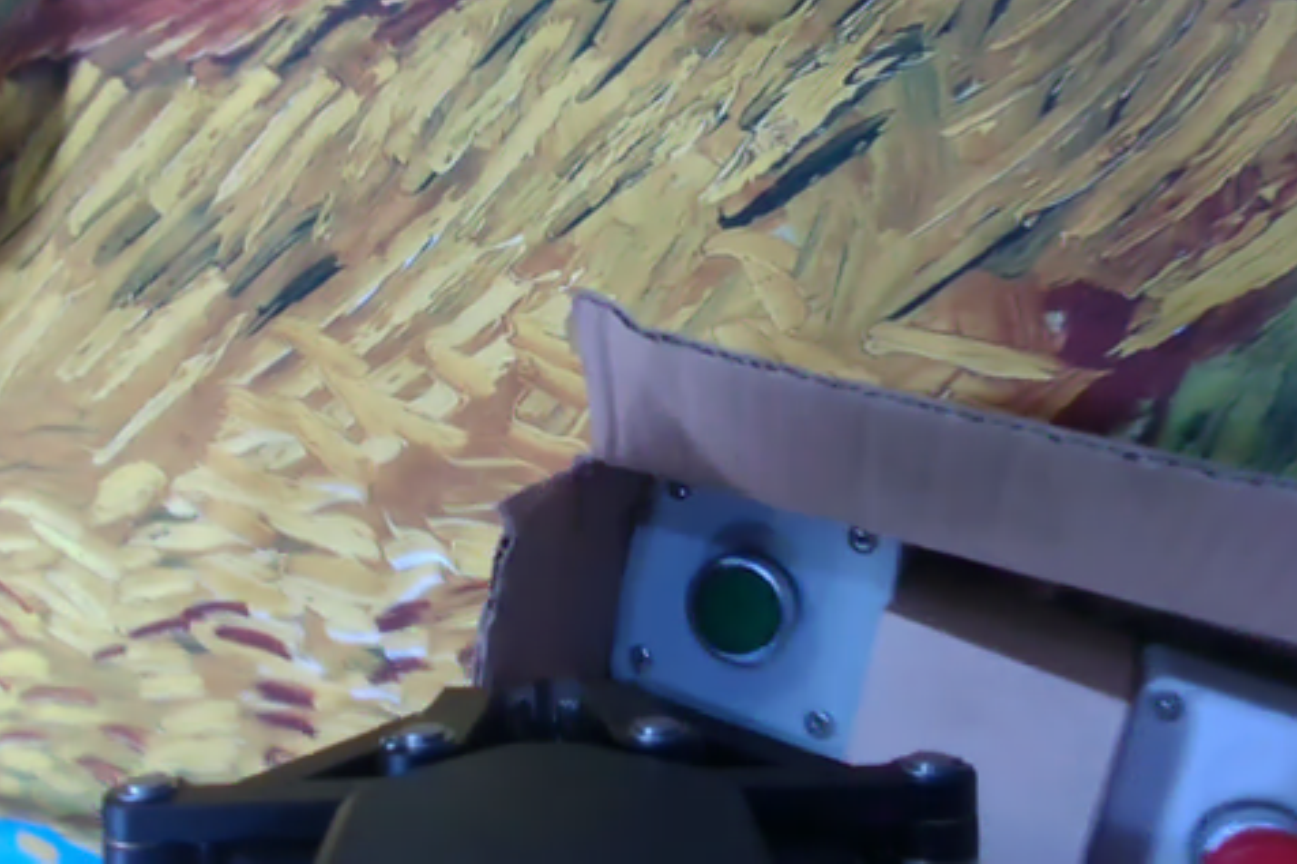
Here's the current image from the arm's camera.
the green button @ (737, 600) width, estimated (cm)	3
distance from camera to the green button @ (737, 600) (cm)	34
